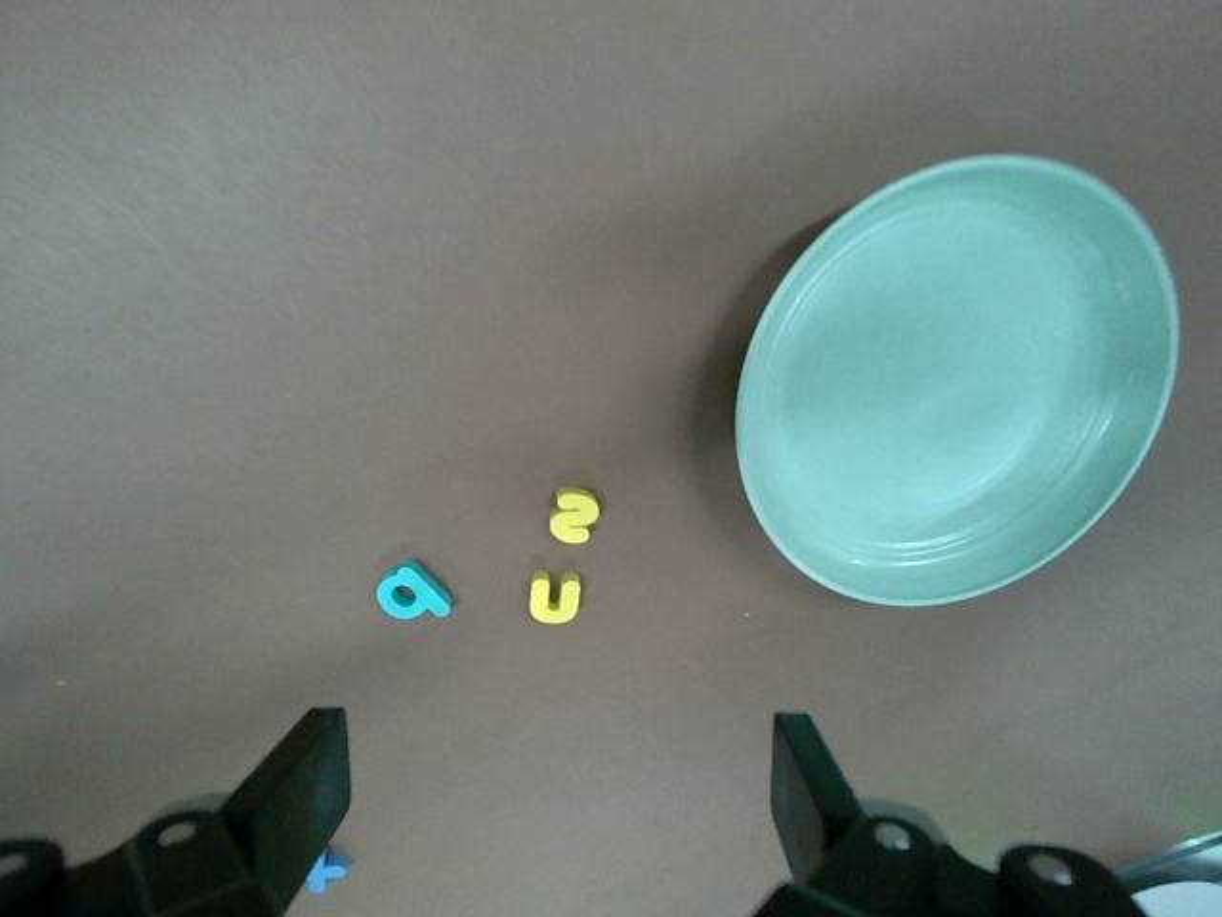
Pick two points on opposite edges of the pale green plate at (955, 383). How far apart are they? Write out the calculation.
Actual span ≈ 19.7 cm
Opposite edges: (782, 554), (1129, 206)
Span in pixels = √((1129 - 782)² + (554 - 206)²) = 491 px
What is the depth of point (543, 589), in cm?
34.9
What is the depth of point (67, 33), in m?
0.255
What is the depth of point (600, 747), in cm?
39.6
